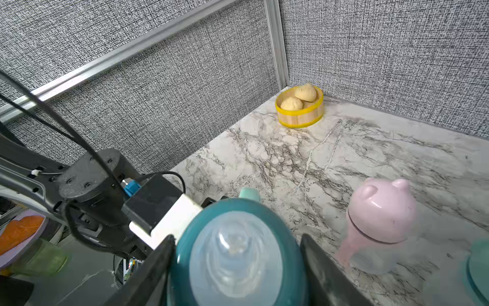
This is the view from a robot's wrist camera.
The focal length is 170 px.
Please say whether the pink-capped bottle at (380, 212) lies to the right of the robot's hand. Return a boolean. true
Would the pink-capped bottle at (380, 212) remain out ahead of the end effector after it moves 2.4 inches forward? Return a boolean. true
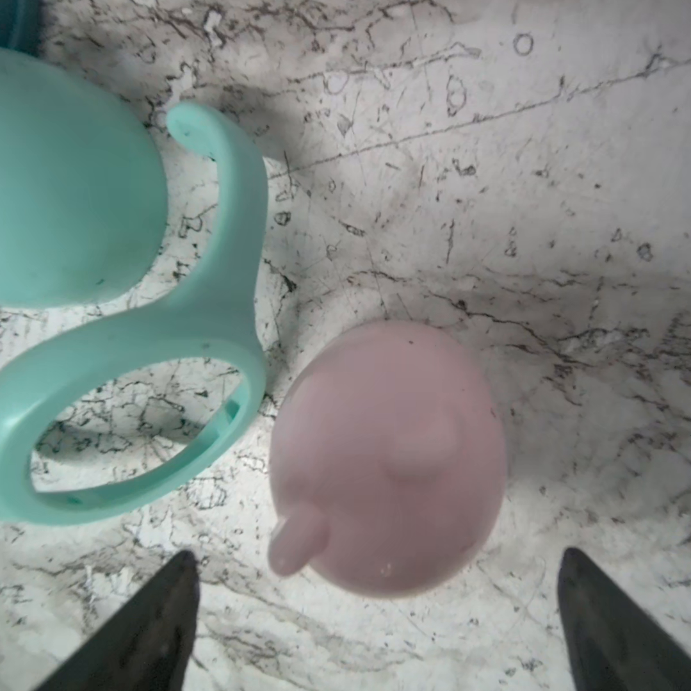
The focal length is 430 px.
Please say whether the mint handle at (152, 394) lies to the right of the robot's hand. Return a boolean. false
Would the mint handle at (152, 394) remain out ahead of the end effector after it moves 4.7 inches forward? Return a boolean. false
